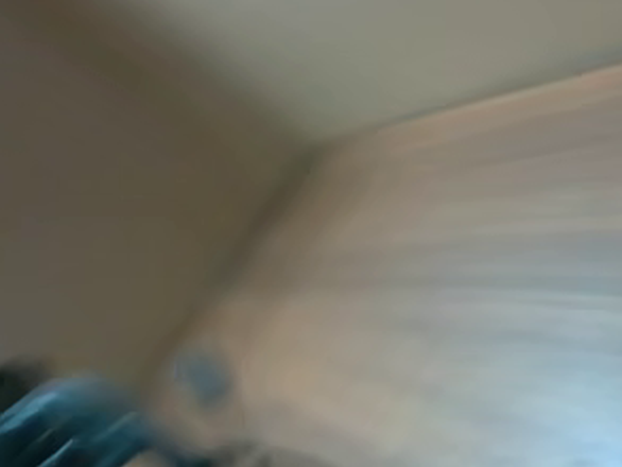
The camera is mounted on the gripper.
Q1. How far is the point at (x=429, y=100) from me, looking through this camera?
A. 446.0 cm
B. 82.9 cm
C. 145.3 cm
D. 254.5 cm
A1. B. 82.9 cm

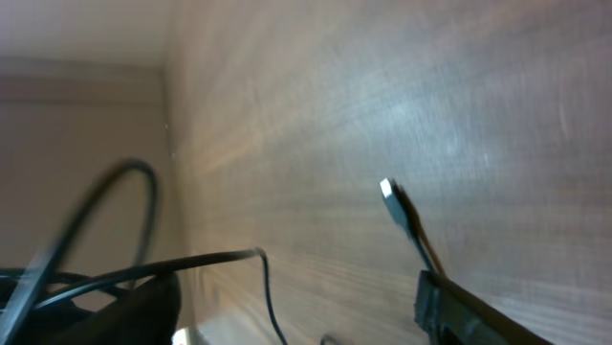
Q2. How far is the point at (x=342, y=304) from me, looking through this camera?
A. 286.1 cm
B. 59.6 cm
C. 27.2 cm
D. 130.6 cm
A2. C. 27.2 cm

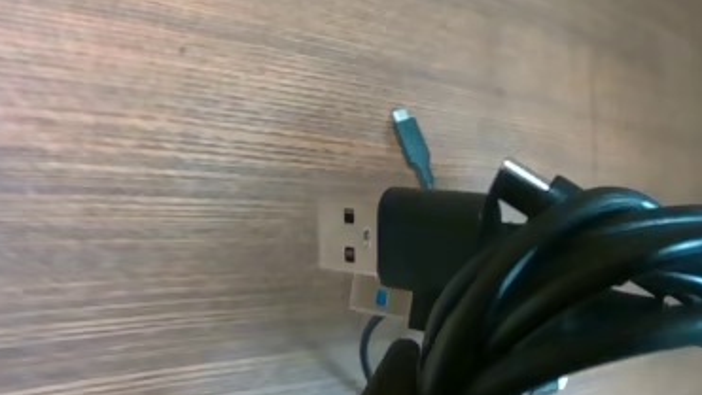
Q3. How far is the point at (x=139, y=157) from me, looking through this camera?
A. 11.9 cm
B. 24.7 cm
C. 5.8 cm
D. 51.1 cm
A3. B. 24.7 cm

